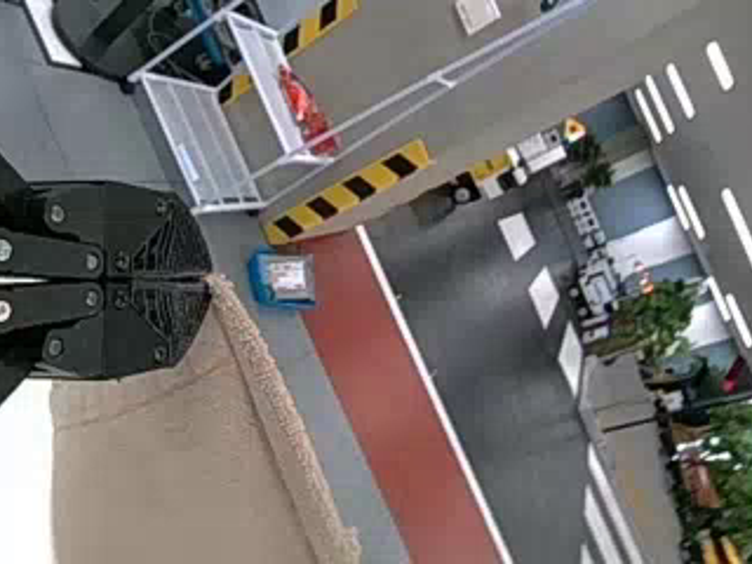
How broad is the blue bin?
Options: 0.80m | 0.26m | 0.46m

0.26m

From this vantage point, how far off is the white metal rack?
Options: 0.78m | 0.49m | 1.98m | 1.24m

1.98m

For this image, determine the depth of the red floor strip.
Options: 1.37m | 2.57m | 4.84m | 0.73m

2.57m

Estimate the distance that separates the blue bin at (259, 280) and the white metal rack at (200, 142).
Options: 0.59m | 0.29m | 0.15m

0.59m

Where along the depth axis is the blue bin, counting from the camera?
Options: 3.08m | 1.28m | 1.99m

1.99m

